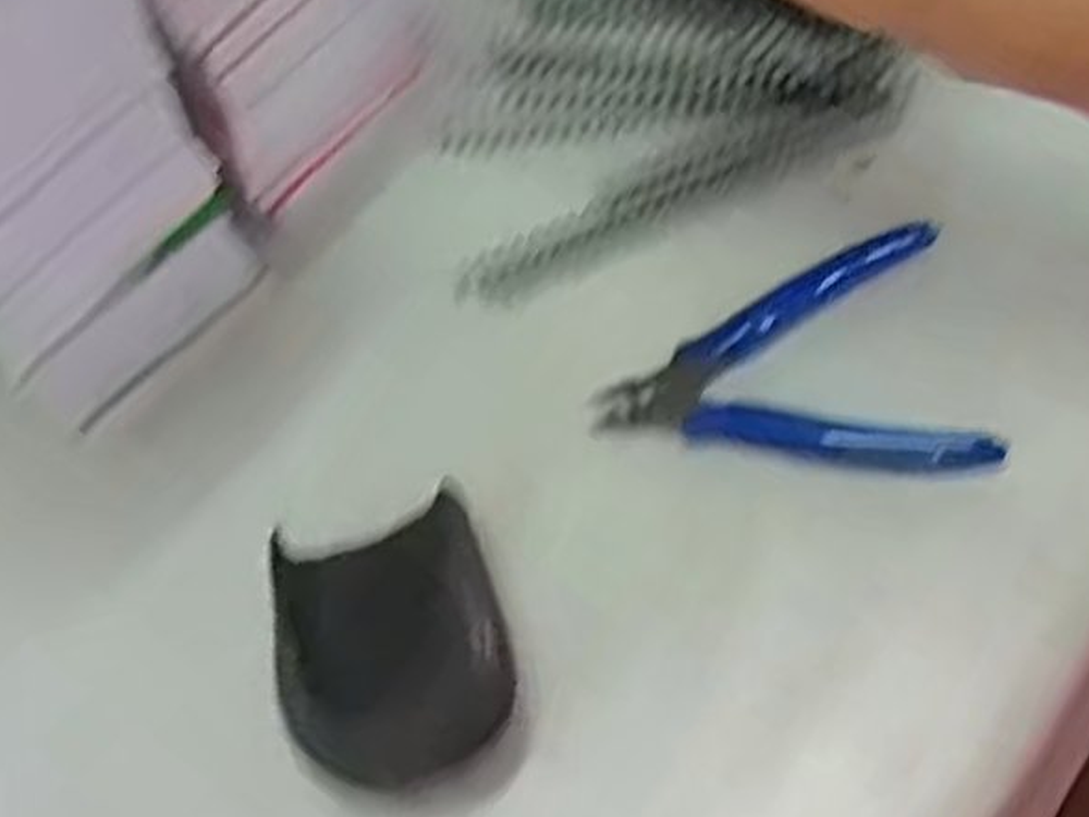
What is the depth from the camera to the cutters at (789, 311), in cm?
40.8
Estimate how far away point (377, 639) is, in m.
0.353
